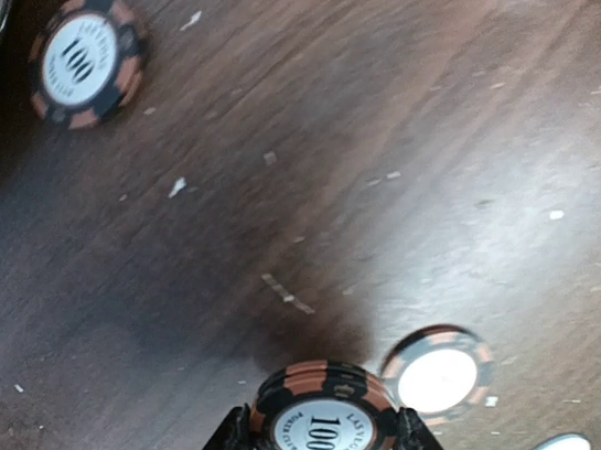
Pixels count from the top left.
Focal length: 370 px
Is the surface at (x=426, y=118) set back farther from the camera than the surface at (x=111, y=397)? Reply YES or NO.
NO.

Which one is less deep in the scene, the surface at (x=455, y=441) or the surface at (x=326, y=139)?
Pretty sure it's the surface at (x=326, y=139).

Quick one: depth of the surface at (x=487, y=261)?
10.4 centimeters or so.

how far the surface at (x=455, y=441) from the surface at (x=426, y=118)
My estimate is 12.1 centimeters.

Depth of the surface at (x=397, y=165) from the viewer?
About 9.8 centimeters from the camera.

Kindly provide the distance between the surface at (x=250, y=242) and the surface at (x=326, y=139).
The distance is about 3.5 centimeters.

camera to the surface at (x=250, y=242) distance pls
It's 10.4 centimeters away.

